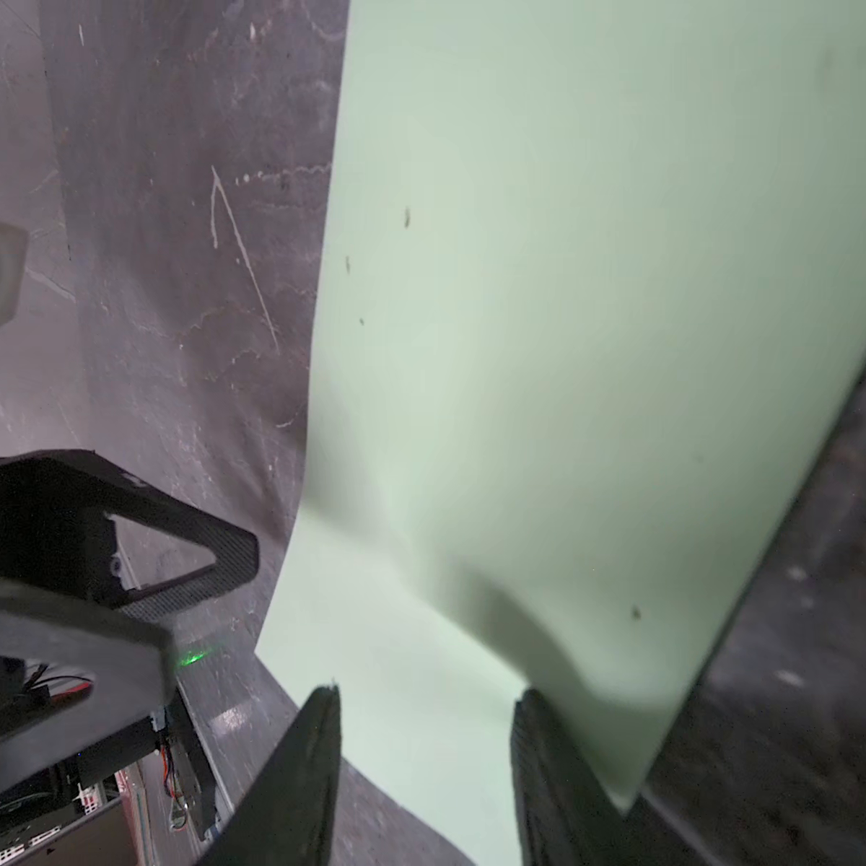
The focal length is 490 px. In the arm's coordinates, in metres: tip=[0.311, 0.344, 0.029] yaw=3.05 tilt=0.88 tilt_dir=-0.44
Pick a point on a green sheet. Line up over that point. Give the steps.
Green sheet: at (642, 196)
Going straight down, the gripper lands at: (475, 675)
Error right in the picture ≈ 0.030 m
Error up in the picture ≈ 0.084 m
Picture right, in the arm's axes = (cos(yaw), sin(yaw)) = (cos(3.05), sin(3.05)) = (-0.996, 0.091)
Picture up, in the arm's axes = (-sin(yaw), cos(yaw)) = (-0.091, -0.996)
Move = error right × picture right + error up × picture up = 0.030 × (-0.996, 0.091) + 0.084 × (-0.091, -0.996) = (-0.038, -0.081) m
New position = tip + move = (0.311, 0.344) + (-0.038, -0.081) = (0.273, 0.263) m
Length of the move = √((-0.038)² + (-0.081)²) = 0.089 m
Lined up to begin with (within 0.02 m)? 0.089 ≥ 0.02, so no
